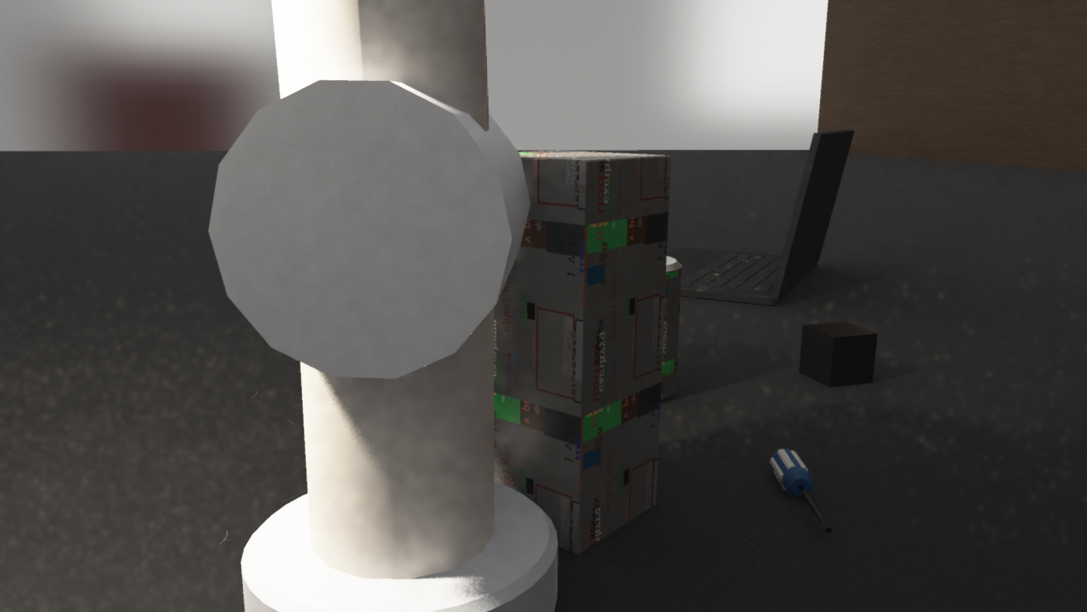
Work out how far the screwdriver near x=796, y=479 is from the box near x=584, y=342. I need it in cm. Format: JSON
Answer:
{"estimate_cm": 17.6}
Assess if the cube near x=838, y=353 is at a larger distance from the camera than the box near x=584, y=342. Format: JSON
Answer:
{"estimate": true}
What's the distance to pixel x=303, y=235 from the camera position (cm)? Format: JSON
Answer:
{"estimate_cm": 29.9}
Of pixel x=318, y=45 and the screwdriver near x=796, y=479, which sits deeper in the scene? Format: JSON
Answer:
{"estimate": "screwdriver near x=796, y=479"}
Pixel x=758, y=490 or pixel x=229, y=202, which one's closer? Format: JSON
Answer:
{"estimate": "pixel x=229, y=202"}
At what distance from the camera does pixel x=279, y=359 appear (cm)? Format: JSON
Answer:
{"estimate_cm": 77.1}
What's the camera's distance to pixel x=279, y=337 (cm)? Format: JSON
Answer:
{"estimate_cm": 30.7}
